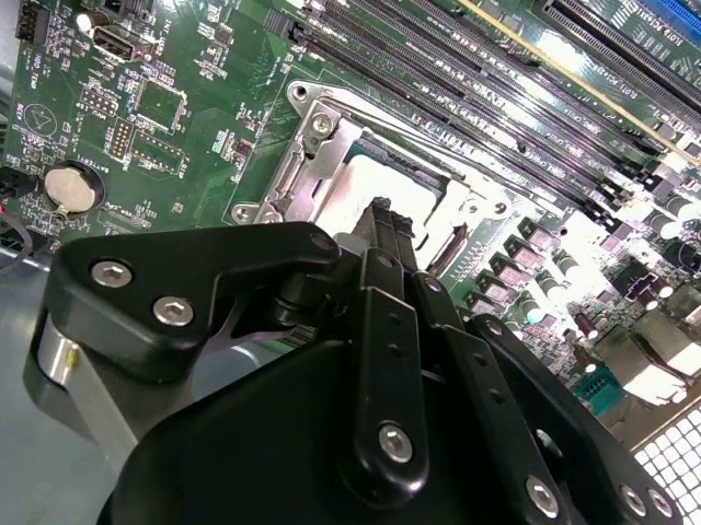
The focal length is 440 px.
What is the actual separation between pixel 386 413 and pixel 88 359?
4.8cm

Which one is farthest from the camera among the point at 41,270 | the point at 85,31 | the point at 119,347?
the point at 41,270

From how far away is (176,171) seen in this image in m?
0.178

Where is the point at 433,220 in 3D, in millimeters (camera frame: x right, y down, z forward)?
(35, -16, 179)

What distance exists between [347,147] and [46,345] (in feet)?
0.392

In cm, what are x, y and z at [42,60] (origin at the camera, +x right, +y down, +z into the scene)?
(-11.3, -7.4, 15.8)

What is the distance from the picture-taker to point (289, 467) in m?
0.060

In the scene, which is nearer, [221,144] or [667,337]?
[221,144]

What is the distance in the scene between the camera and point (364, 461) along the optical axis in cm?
5.9

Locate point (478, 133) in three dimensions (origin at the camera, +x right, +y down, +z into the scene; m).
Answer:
(0.050, -0.049, 0.166)

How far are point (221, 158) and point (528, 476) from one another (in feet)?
0.503

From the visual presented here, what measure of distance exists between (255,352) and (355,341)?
14.0 cm

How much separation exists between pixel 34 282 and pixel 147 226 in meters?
0.053

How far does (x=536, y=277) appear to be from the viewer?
20.1cm

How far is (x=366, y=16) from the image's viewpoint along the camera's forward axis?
0.482ft

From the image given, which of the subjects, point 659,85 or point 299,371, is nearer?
point 299,371

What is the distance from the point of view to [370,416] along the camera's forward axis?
0.065 metres

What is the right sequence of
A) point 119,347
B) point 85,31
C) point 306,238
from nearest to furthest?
1. point 119,347
2. point 306,238
3. point 85,31

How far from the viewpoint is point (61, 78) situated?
0.527 feet

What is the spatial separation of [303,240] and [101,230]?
0.129 metres

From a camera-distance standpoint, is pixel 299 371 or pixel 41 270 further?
pixel 41 270

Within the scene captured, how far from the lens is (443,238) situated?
0.184 metres

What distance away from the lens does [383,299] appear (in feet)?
0.319
